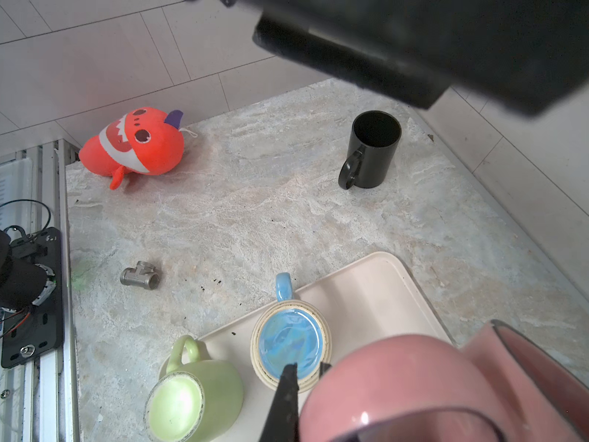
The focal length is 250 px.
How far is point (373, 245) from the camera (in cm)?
42.0
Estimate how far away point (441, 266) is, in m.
0.405
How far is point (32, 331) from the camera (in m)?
0.355
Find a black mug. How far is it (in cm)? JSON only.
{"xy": [373, 153], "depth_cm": 39.1}
